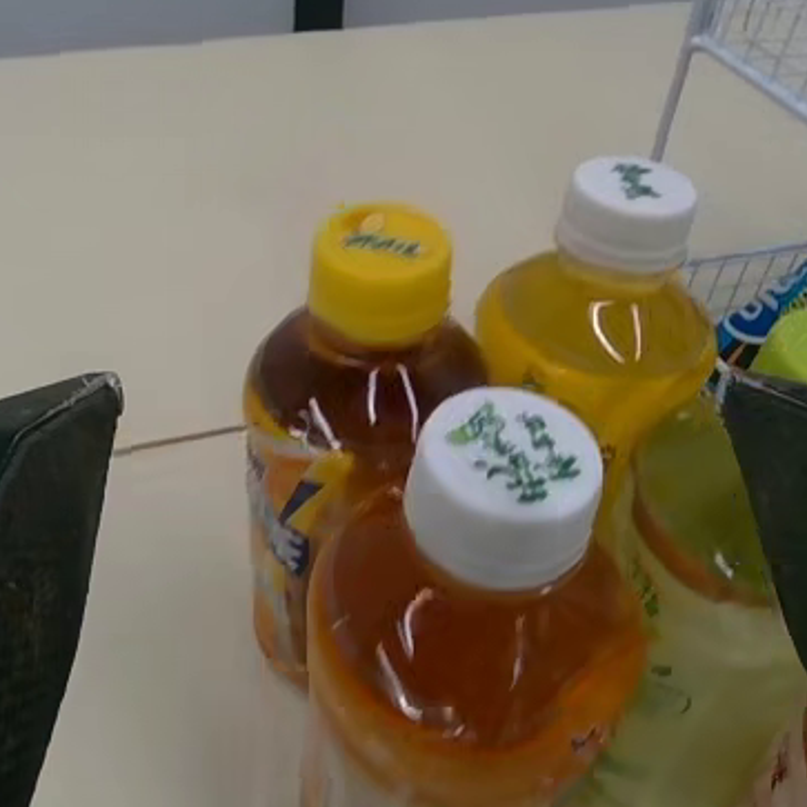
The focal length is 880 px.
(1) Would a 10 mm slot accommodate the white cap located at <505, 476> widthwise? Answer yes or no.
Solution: No.
